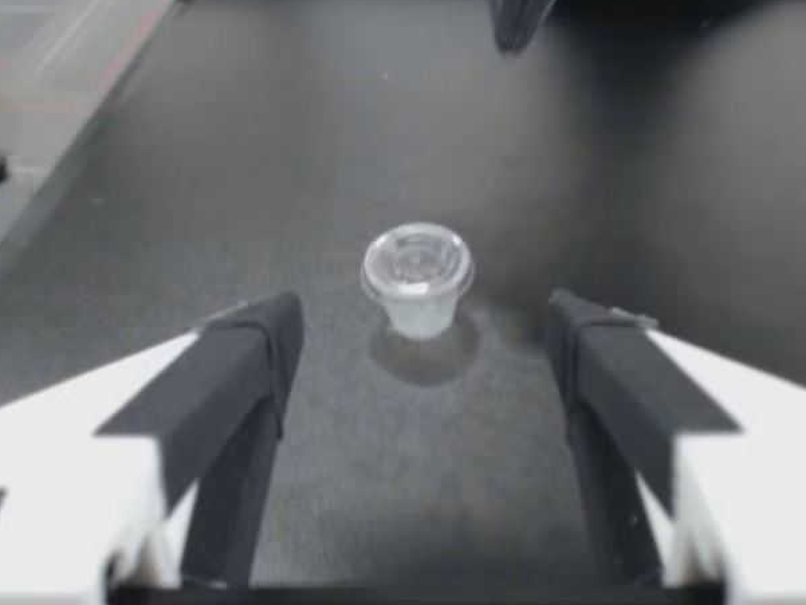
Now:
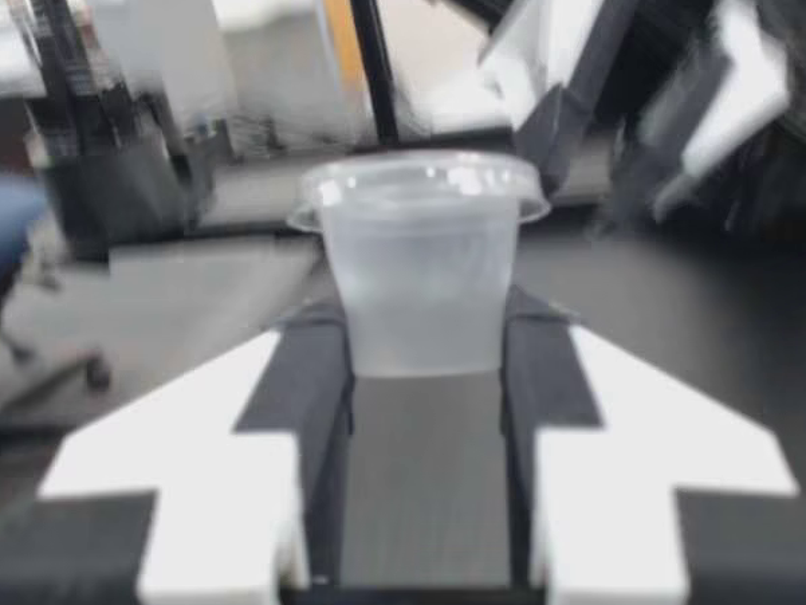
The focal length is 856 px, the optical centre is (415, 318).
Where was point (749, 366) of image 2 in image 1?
[586, 121]
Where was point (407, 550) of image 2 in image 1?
[290, 273]
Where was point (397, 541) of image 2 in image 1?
[281, 265]
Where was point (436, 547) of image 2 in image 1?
[315, 271]
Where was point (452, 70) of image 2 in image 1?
out of view
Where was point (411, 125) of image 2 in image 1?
out of view
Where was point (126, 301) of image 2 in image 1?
out of view
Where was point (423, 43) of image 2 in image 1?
out of view
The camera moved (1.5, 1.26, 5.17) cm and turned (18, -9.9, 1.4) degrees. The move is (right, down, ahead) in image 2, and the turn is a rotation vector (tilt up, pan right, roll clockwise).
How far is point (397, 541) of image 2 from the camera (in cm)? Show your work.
Same point in image 1: (281, 265)
Lens distortion: small
With the camera's turn undone = (281, 265) rotated by (-18, 9.9, -1.4) degrees = (431, 540)
Disparity in x = 431 - 397 = 34 px
Pixels from centre = 431 - 415 = 16 px
Depth = (focal length * move right - pixels from centre * move ahead) / disparity = (856 * 1.5 - 16 * 5.17) / 34 = (1284 - 82.72) / 34 = 1201.28 / 34 = 35.3 cm
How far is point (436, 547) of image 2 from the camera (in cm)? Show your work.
Same point in image 1: (315, 271)
Lens distortion: small
With the camera's turn undone = (315, 271) rotated by (-18, 9.9, -1.4) degrees = (466, 546)
Disparity in x = 466 - 436 = 30 px
Pixels from centre = 466 - 415 = 51 px
Depth = (focal length * move right - pixels from centre * move ahead) / disparity = (856 * 1.5 - 51 * 5.17) / 30 = (1284 - 263.67) / 30 = 1020.33 / 30 = 34.0 cm
